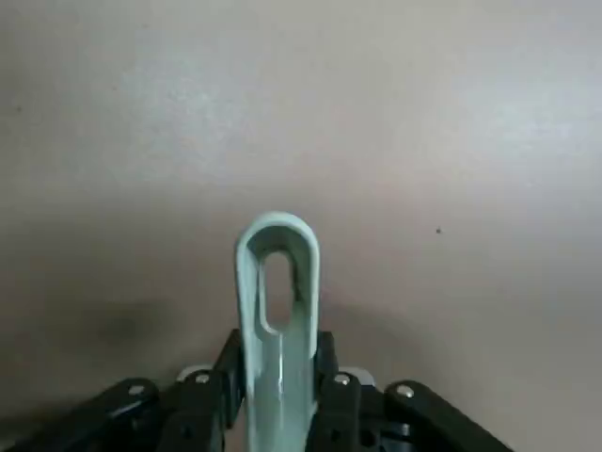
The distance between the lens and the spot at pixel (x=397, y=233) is 24.4 cm.
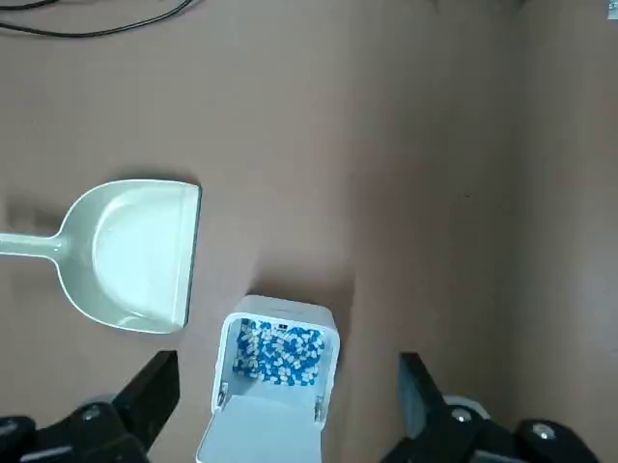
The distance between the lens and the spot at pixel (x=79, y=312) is 58.7 cm.
